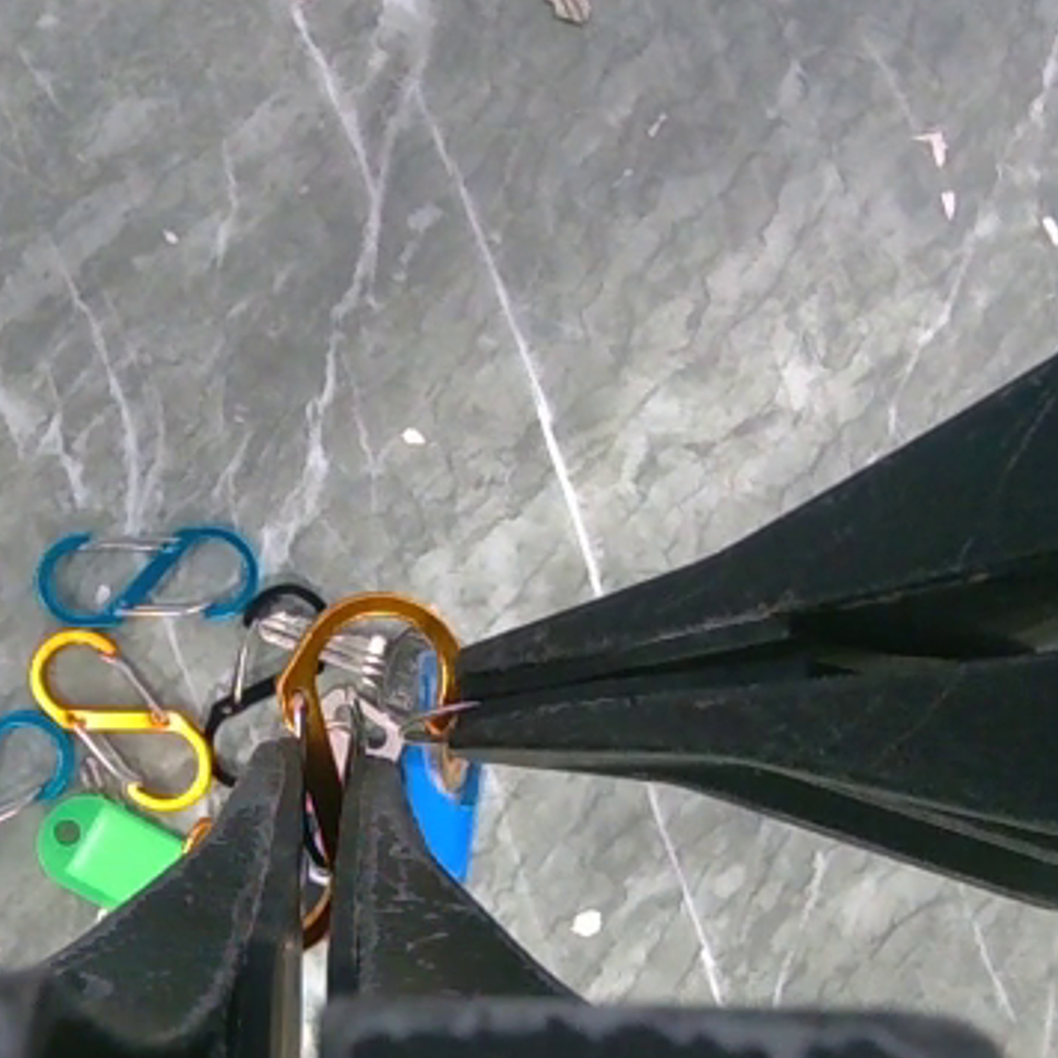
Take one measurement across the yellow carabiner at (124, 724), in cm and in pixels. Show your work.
Real span ≈ 5.2 cm
Edges: (43, 643), (198, 798)
Span in the image = √((198 − 43)² + (798 − 643)²) = 219 px
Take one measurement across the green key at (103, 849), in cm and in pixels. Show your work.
Real span ≈ 2.2 cm
Edges: (80, 893), (126, 810)
Span in the image = √((126 − 80)² + (893 − 810)²) = 95 px
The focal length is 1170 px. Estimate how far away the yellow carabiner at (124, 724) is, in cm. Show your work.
Distance = focal length × real span / span in the image = 1170 × 5.2 / 219 = 27.8 cm
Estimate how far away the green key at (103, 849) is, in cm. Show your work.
Distance = focal length × real span / span in the image = 1170 × 2.2 / 95 = 27.1 cm
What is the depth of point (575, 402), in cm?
29.6
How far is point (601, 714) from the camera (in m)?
0.124
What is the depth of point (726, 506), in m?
0.303
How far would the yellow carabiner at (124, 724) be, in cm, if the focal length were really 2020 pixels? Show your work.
Distance = focal length × real span / span in the image = 2020 × 5.2 / 219 = 48.0 cm
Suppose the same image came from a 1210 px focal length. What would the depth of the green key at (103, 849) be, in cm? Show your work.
Distance = focal length × real span / span in the image = 1210 × 2.2 / 95 = 28.0 cm
